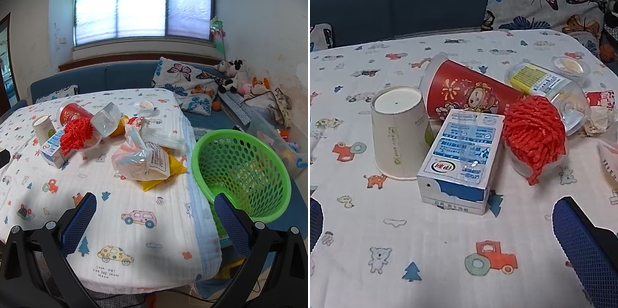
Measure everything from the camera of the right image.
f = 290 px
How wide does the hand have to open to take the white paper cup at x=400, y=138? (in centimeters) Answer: 5.6
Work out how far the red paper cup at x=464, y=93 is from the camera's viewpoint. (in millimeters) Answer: 321
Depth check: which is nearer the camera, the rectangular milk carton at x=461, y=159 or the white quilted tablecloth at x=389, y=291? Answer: white quilted tablecloth
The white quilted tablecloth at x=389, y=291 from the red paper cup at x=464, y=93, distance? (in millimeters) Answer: 220
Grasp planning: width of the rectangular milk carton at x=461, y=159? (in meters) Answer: 0.063
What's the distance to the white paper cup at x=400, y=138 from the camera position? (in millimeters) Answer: 272
